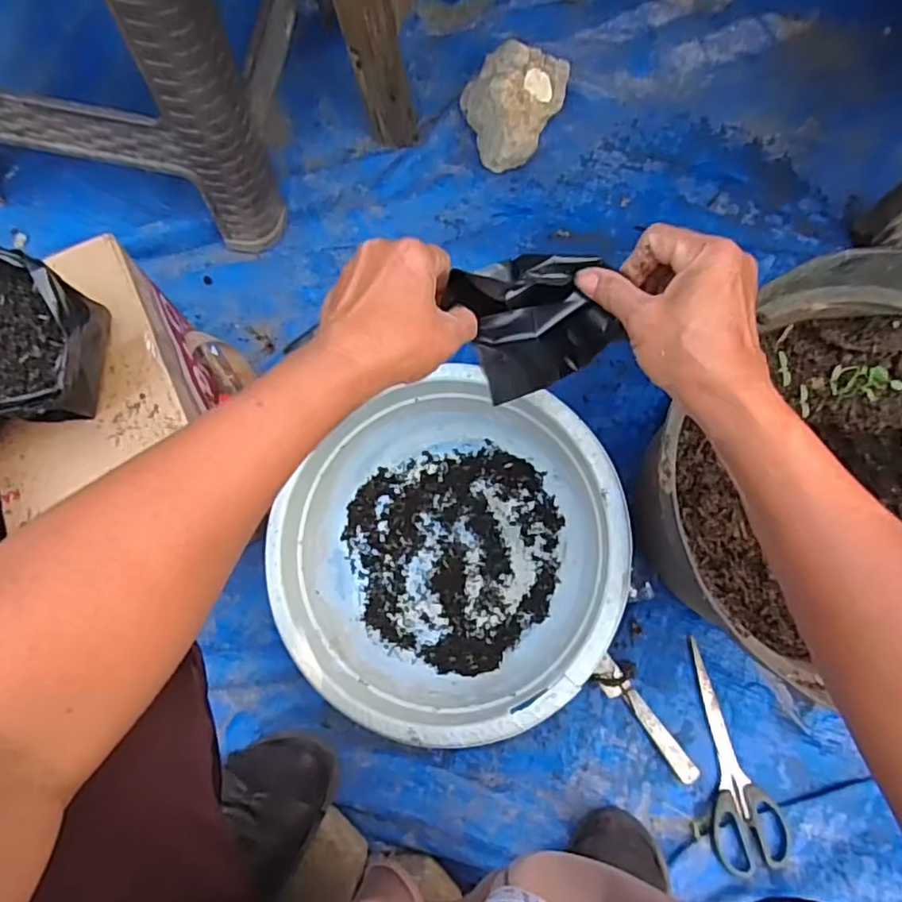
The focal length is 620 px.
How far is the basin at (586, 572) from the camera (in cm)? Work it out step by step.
Edges: (449, 363), (449, 749)
True size ≈ 34.2 cm
Size in the image = 749 − 363 = 386 px
Depth = focal length × true size / size in the image = 620 × 34.2 / 386 = 54.9 cm
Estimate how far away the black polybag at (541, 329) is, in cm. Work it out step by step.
Edges: (439, 304), (608, 266)
True size ≈ 11.8 cm
Size in the image = √((608 − 439)² + (304 − 266)²) = 173 px
Depth = focal length × true size / size in the image = 620 × 11.8 / 173 = 42.3 cm
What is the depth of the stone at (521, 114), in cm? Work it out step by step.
Edges: (551, 54), (483, 166)
True size ≈ 15.0 cm
Size in the image = √((551 − 483)² + (166 − 54)²) = 131 px
Depth = focal length × true size / size in the image = 620 × 15.0 / 131 = 71.0 cm
